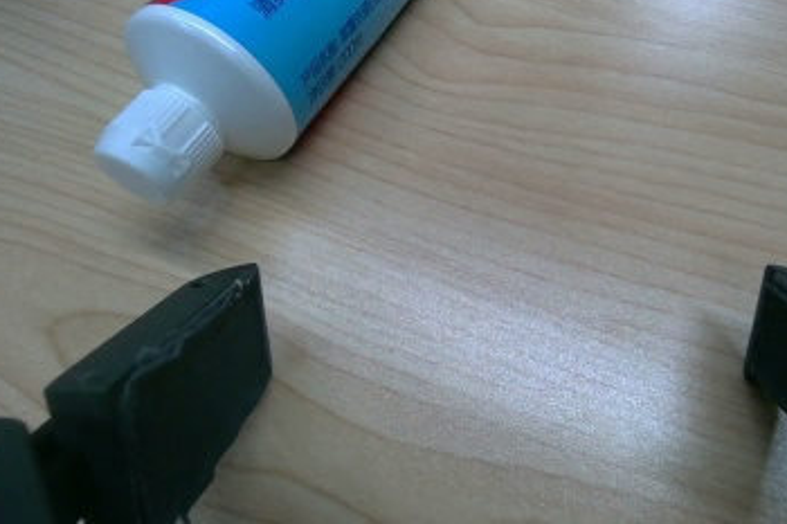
| breadth of the white cap | 2.1 centimeters. |
